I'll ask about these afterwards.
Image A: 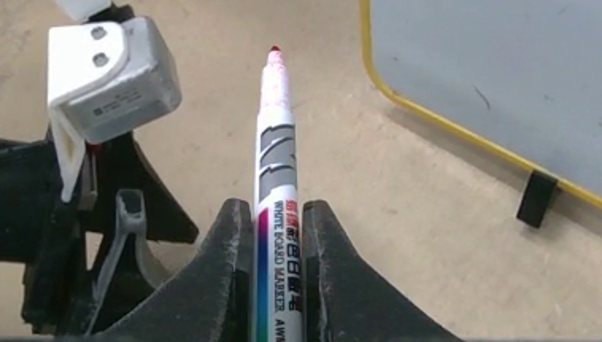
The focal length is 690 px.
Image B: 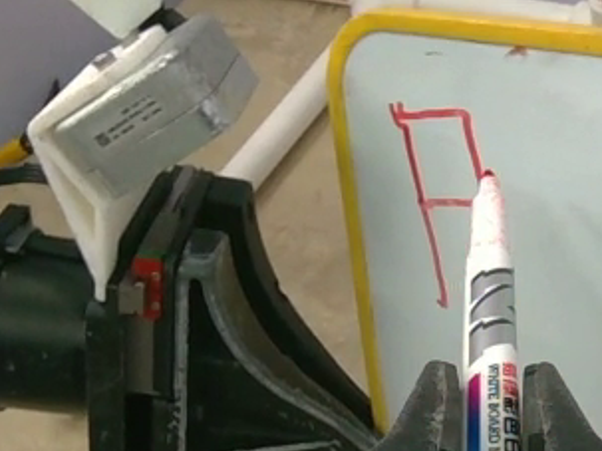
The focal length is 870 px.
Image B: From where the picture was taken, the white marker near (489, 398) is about 12.0 centimeters away.
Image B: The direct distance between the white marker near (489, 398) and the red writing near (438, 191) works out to 14.1 centimeters.
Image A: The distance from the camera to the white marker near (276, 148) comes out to 15.7 centimeters.
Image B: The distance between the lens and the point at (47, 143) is 24.1 centimeters.
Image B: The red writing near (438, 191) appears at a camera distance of 25.6 centimeters.
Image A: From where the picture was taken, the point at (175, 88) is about 27.6 centimeters away.
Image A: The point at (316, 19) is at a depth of 47.3 centimeters.
